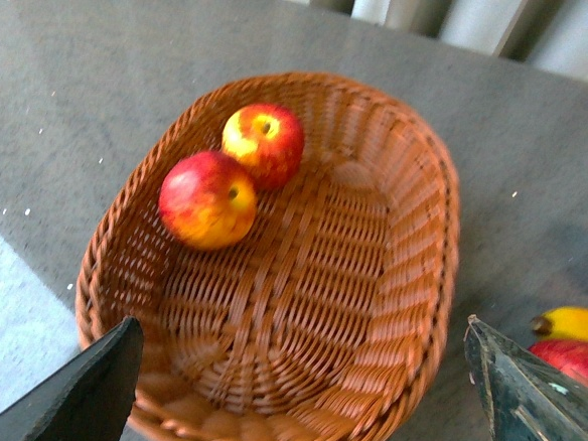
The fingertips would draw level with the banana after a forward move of 14.0 cm.
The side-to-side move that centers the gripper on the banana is 20.2 cm to the right.
